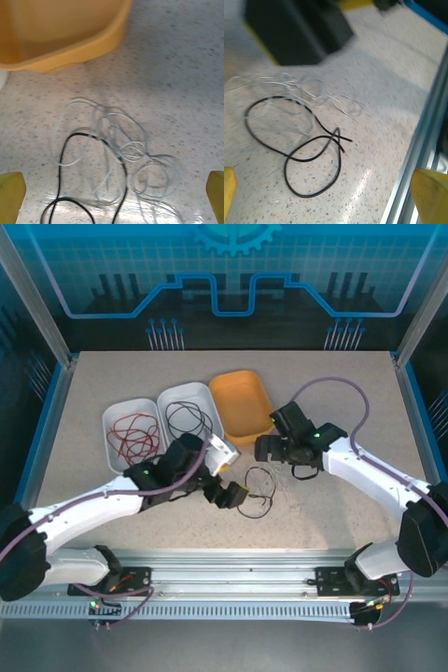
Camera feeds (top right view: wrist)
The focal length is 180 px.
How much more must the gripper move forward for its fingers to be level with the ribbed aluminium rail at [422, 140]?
approx. 0.194 m
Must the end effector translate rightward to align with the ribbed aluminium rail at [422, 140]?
yes
